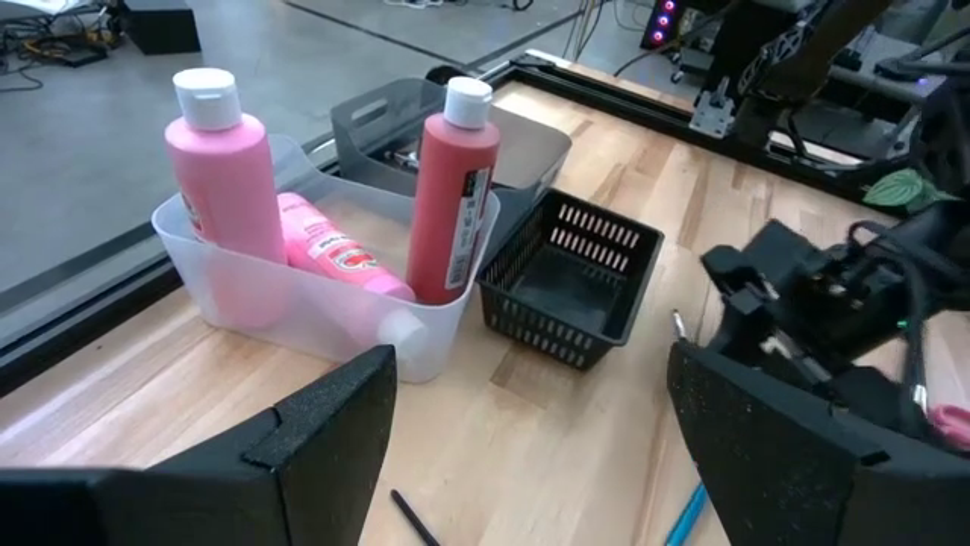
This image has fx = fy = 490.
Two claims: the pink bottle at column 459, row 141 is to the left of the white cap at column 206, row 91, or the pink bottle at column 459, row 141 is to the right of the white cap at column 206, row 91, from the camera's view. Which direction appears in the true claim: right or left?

right

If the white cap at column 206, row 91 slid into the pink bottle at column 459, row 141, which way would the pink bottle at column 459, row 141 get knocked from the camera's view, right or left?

right

